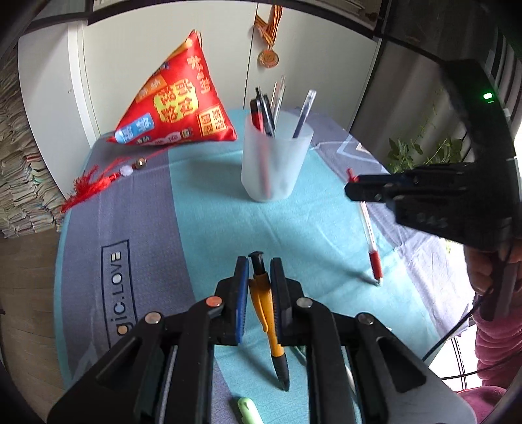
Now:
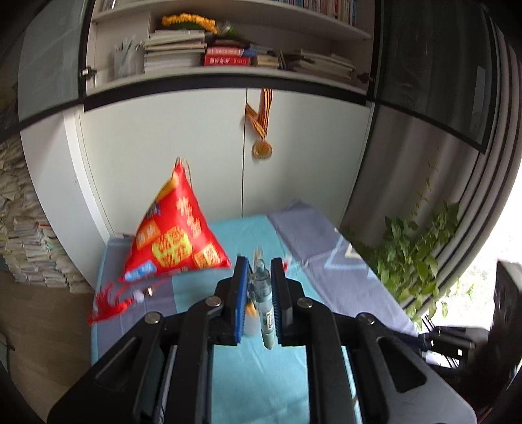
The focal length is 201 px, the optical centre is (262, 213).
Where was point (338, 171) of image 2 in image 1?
[342, 94]
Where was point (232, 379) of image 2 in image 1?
[238, 255]
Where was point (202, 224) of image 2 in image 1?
[211, 86]
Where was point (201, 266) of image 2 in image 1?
[204, 132]
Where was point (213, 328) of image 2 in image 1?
on the gripper
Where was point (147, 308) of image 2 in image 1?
[135, 179]
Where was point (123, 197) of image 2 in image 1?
[119, 104]
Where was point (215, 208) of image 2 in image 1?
hidden
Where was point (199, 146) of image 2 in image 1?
[205, 49]
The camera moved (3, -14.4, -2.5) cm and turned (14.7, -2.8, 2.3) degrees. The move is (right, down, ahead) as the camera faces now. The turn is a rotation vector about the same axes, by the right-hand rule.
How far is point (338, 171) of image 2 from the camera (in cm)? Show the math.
Same point in image 1: (342, 94)
Lens distortion: too large to triangulate
Depth ≈ 80.8 cm
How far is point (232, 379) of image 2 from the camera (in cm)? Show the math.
Same point in image 1: (238, 255)
Lens distortion: too large to triangulate
Depth ≈ 21.3 cm
